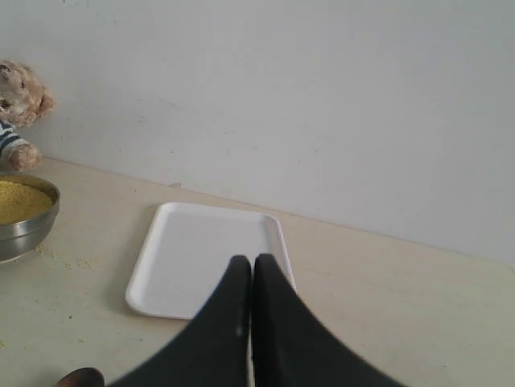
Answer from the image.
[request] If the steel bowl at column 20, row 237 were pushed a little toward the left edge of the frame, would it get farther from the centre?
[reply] Yes.
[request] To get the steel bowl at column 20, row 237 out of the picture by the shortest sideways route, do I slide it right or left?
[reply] Left.
